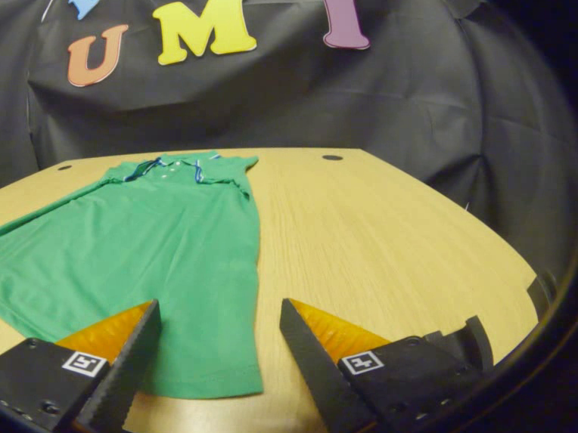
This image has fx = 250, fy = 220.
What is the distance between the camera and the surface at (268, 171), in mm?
I'd estimate 494mm.
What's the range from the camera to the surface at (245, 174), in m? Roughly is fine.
Close to 0.47m.
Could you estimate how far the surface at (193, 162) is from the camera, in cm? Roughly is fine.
Estimated at 52cm.
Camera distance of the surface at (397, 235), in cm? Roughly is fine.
Close to 28cm.
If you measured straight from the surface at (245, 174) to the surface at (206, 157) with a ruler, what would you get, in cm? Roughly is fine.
Estimated: 17cm.
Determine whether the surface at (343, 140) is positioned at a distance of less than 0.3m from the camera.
no
